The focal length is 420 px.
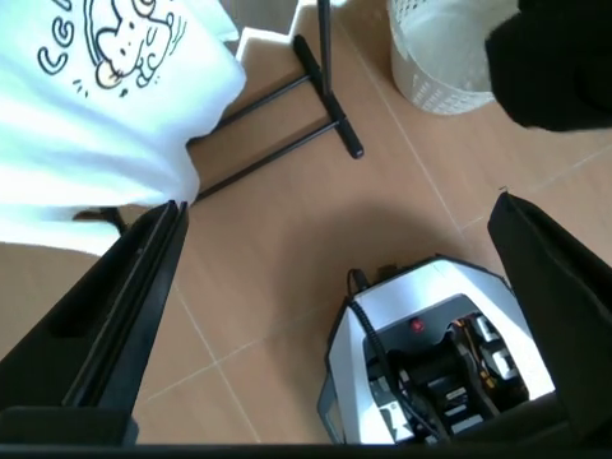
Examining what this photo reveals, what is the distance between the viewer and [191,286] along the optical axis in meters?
1.275

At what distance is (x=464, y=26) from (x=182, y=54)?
0.922m

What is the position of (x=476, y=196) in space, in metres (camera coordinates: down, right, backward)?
(-0.096, 0.502, -1.219)

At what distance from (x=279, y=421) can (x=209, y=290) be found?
448 mm

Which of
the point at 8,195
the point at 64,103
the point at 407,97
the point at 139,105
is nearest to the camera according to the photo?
the point at 8,195

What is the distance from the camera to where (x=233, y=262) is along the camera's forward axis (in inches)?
49.88

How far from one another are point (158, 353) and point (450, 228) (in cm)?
95.8

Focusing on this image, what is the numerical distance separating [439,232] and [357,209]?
0.249m

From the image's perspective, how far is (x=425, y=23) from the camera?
1.225 metres

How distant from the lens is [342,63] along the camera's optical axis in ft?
4.109

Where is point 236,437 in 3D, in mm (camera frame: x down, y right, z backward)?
(630, -208, -1251)

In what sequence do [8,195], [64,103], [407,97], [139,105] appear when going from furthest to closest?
[407,97]
[139,105]
[64,103]
[8,195]

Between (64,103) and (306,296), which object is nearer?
(64,103)

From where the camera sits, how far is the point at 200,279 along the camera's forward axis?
4.177ft

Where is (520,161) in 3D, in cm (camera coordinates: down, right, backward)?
(-20.2, 63.5, -121.9)

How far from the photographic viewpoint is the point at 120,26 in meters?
0.510

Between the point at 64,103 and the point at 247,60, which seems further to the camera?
the point at 247,60

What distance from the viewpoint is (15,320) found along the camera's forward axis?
1.285m

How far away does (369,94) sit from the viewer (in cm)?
124.6

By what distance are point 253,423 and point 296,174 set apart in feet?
2.515

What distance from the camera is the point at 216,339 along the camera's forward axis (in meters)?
1.267

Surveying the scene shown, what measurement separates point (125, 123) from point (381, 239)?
2.680 feet

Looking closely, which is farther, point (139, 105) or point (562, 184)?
point (562, 184)
